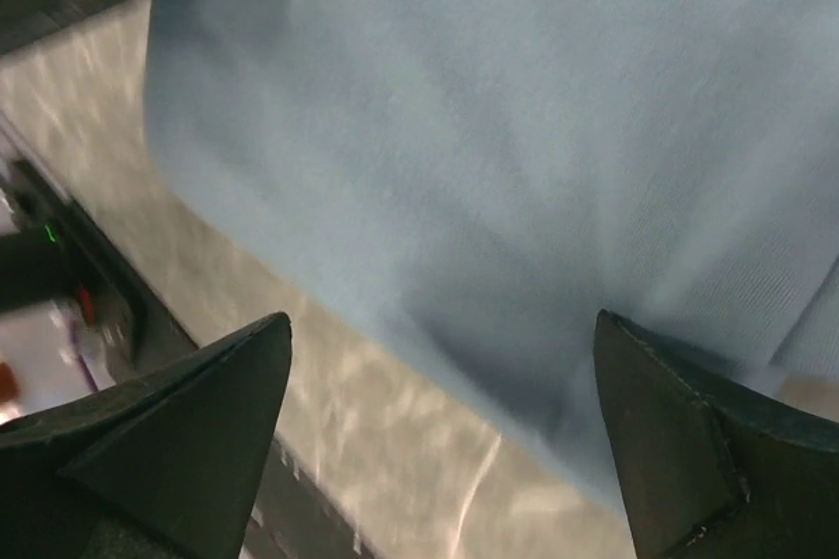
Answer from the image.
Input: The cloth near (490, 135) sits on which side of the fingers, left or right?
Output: right
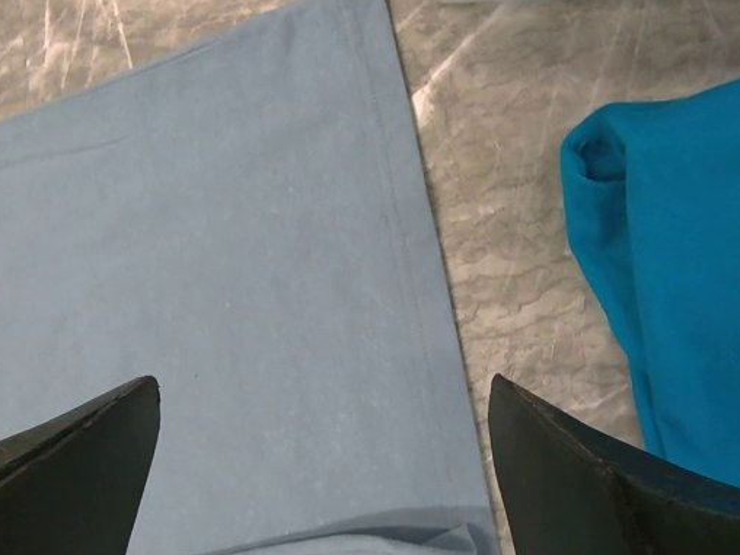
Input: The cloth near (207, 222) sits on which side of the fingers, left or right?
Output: left
